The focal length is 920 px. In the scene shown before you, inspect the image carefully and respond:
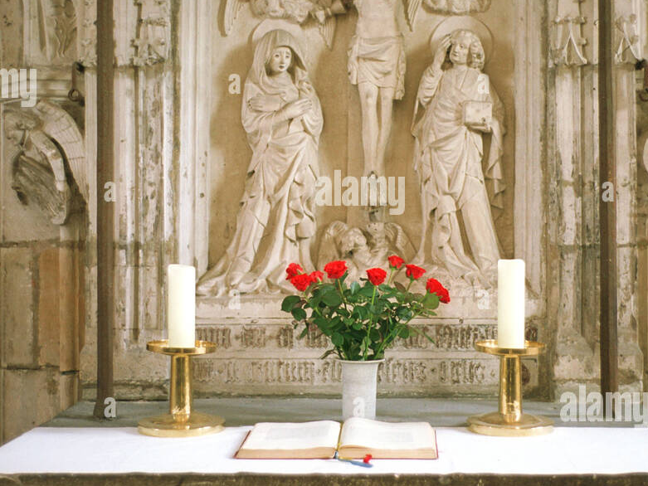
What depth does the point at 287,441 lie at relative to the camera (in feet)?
10.6

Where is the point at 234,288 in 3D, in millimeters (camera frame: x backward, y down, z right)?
(-4426, 216, -427)

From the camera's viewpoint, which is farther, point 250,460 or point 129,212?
point 129,212

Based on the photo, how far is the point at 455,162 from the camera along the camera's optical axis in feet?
14.3

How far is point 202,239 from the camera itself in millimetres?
4566

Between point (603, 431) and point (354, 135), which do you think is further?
point (354, 135)

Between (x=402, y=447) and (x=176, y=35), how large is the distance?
2.33 meters

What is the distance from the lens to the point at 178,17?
4404 mm

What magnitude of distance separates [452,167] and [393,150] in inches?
14.1

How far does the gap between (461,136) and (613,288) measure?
1.10m

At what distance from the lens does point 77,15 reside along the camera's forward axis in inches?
173

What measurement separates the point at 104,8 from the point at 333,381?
1.95m

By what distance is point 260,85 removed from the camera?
14.7 feet

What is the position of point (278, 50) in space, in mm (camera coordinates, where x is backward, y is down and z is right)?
(-4458, -933, -220)

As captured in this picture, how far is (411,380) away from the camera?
169 inches

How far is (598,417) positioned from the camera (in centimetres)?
382

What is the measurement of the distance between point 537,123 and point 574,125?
0.19 m

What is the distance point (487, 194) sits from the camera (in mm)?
4477

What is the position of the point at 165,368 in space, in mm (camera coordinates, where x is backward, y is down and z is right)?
(-4278, 577, -727)

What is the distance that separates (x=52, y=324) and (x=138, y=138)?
1046 millimetres
